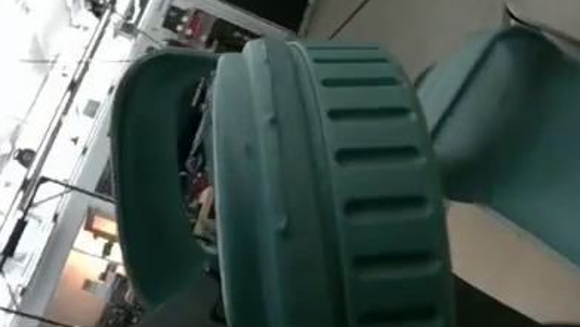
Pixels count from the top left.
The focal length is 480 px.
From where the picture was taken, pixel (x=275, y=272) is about 0.059 metres away.
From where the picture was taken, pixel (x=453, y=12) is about 2.562 metres away.
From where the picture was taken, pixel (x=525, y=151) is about 0.257 metres away.
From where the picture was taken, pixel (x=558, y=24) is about 0.270 metres away.
